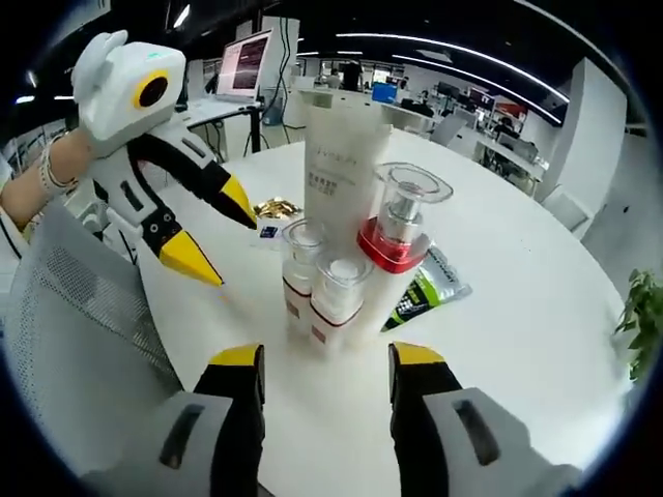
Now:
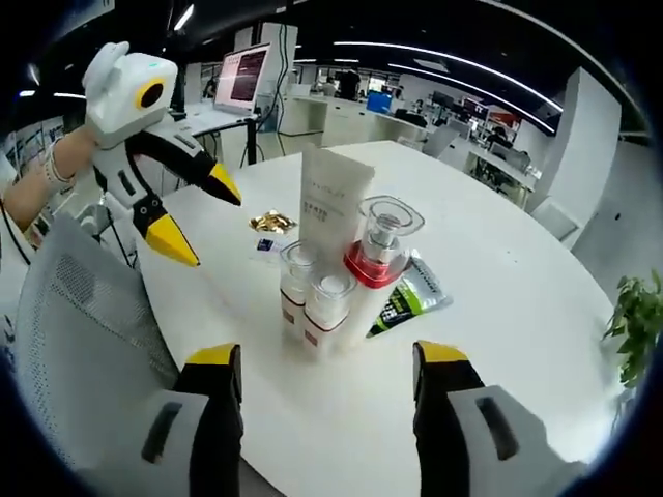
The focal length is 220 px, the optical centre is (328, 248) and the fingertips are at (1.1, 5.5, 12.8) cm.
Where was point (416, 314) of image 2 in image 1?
[434, 305]
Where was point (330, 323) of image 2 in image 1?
[341, 316]
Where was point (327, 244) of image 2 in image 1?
[337, 222]
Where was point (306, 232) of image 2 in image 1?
[311, 209]
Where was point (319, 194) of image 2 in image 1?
[326, 162]
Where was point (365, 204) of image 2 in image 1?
[382, 169]
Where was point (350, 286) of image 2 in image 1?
[366, 270]
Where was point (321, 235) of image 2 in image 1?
[330, 212]
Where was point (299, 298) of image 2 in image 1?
[305, 287]
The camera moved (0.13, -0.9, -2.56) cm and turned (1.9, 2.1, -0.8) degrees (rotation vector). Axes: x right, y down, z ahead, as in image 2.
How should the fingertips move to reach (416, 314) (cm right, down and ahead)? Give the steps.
Match in image 1: (434, 305)
Lens distortion: too large to triangulate
Depth by eye ≈ 26.7 cm
Right of the camera ≈ 11.8 cm
Down from the camera ≈ 8.7 cm
From the fingertips = (right, down, depth) - fingertips = (11.8, 8.7, 26.7) - (1.1, 5.5, 12.8) = (10.7, 3.2, 13.9) cm
Between the fingers? no
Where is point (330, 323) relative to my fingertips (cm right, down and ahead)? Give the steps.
Match in image 1: (341, 316)
Lens distortion: small
With the camera's turn undone = (341, 316) rotated by (-1.9, -2.1, 0.8) degrees = (332, 324)
Shift in x = 332 - 330 = 2 px, too small to triangulate
Depth by eye ≈ 15.3 cm
Right of the camera ≈ 0.2 cm
Down from the camera ≈ 5.4 cm
From the fingertips = (right, down, depth) - fingertips = (0.2, 5.4, 15.3) - (1.1, 5.5, 12.8) = (-0.9, -0.1, 2.5) cm
Between the fingers? no
